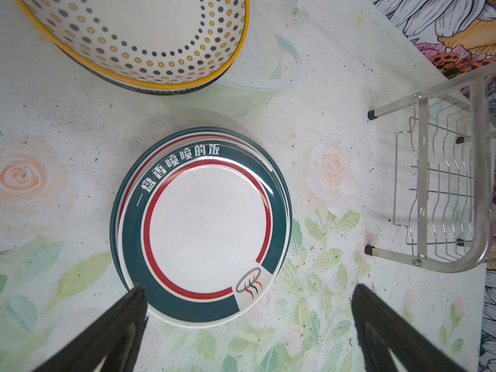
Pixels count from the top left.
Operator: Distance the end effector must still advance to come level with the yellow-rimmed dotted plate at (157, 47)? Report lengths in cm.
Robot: 18.9 cm
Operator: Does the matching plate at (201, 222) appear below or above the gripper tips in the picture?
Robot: above
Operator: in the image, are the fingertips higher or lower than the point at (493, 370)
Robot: higher
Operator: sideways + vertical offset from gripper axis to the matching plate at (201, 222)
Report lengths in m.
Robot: 0.056 m to the left and 0.065 m down
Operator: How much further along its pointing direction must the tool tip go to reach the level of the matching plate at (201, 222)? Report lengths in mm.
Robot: 138 mm
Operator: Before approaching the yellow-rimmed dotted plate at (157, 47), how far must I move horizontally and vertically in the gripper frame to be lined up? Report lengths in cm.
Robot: 9.3 cm to the left and 10.4 cm up
